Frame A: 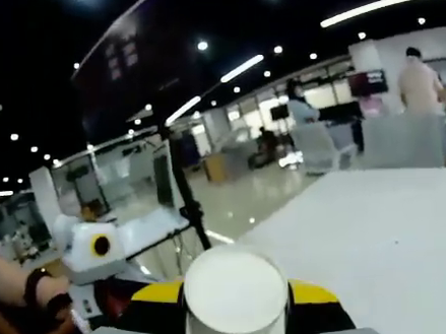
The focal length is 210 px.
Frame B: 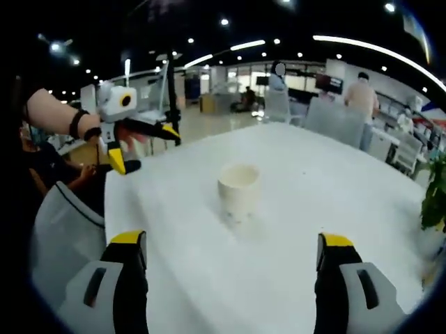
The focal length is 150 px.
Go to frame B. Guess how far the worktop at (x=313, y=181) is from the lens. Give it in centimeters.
41.8 cm
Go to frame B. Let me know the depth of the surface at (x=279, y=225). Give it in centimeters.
28.5 cm
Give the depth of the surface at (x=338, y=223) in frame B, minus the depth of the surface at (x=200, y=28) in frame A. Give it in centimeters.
-271.0 cm
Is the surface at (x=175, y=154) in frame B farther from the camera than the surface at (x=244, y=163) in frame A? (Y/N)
N
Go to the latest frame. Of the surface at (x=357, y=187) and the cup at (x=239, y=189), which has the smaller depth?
the cup at (x=239, y=189)
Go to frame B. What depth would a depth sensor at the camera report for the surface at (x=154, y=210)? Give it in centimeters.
31.7 cm
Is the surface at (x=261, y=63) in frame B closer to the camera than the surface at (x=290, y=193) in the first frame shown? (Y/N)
N
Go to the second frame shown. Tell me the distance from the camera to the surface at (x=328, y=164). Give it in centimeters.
50.8 cm
